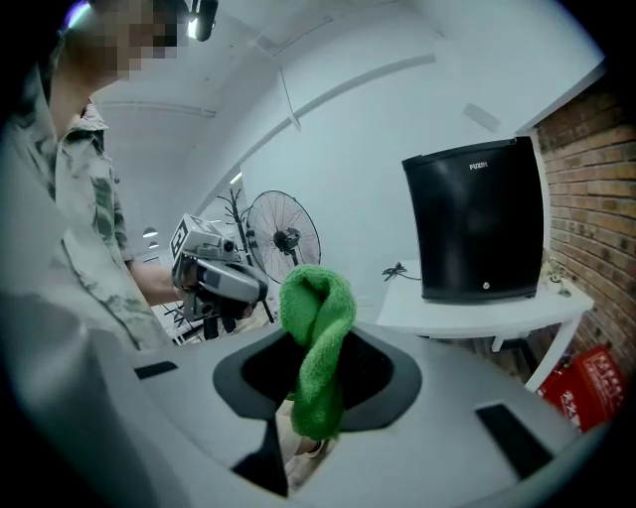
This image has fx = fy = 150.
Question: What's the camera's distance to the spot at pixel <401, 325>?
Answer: roughly 0.376 m

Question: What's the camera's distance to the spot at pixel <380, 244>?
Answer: roughly 1.067 m

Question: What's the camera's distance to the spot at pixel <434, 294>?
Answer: roughly 0.411 m

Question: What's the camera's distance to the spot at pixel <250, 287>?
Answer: roughly 0.156 m

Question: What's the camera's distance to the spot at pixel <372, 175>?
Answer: roughly 0.968 m

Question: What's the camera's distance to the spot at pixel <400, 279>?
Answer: roughly 0.674 m

